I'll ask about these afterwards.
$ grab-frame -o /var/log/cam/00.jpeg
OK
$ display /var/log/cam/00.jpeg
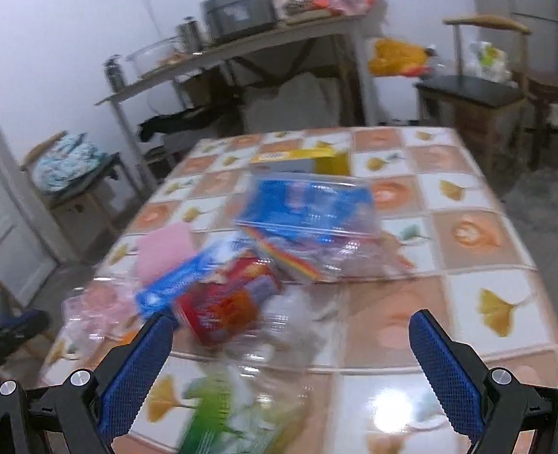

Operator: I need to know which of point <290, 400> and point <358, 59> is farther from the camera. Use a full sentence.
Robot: Depth comparison of point <290, 400> and point <358, 59>: the farther is point <358, 59>.
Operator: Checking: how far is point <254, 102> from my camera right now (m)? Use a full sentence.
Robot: The distance from the camera to point <254, 102> is 1.41 m.
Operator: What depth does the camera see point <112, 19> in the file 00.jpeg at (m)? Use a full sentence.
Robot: The z-distance from the camera to point <112, 19> in the file 00.jpeg is 1.56 m.
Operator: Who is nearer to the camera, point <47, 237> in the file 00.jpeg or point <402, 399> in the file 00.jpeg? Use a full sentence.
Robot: When point <47, 237> in the file 00.jpeg and point <402, 399> in the file 00.jpeg are compared by distance to the camera, the closer is point <402, 399> in the file 00.jpeg.
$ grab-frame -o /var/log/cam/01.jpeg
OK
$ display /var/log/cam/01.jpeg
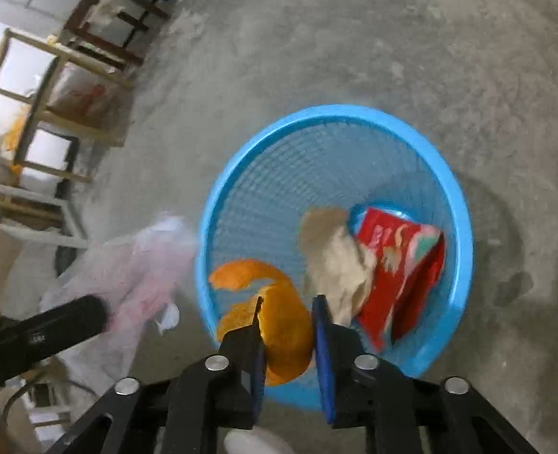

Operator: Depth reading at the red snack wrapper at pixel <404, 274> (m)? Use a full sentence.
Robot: The estimated depth of the red snack wrapper at pixel <404, 274> from the camera is 0.28 m.
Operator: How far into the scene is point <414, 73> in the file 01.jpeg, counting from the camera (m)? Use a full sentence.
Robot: The camera sees point <414, 73> in the file 01.jpeg at a depth of 0.41 m.
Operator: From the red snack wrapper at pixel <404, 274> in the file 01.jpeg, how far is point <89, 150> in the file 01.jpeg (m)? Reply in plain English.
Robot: Straight-line distance, the red snack wrapper at pixel <404, 274> in the file 01.jpeg to point <89, 150> in the file 01.jpeg: 1.54 m.
